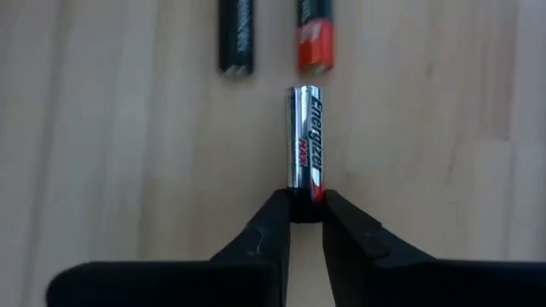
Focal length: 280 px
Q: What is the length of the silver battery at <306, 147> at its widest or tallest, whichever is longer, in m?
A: ~0.034 meters
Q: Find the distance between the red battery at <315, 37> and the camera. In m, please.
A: ~0.091 meters
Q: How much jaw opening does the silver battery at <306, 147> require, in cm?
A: ~1.1 centimeters
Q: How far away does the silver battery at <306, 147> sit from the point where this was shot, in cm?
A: ~9.0 centimeters
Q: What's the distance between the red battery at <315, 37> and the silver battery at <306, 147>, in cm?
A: ~3.7 centimeters
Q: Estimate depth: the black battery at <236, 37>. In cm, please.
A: ~8.9 centimeters
